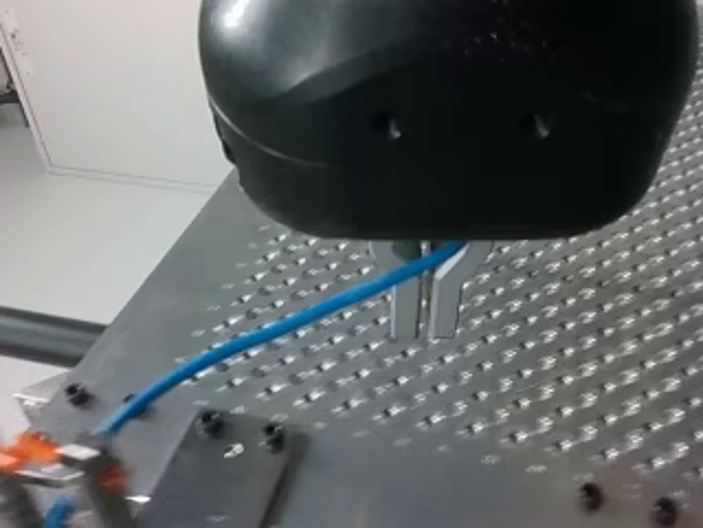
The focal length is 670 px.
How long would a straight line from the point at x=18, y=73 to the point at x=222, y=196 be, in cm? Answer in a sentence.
They're about 141.8 centimeters apart.

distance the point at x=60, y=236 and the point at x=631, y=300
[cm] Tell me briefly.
147.7 centimeters

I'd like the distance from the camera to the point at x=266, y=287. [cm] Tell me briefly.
39.1 centimeters from the camera.

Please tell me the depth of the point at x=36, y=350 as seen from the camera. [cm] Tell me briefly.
Around 40.6 centimeters.

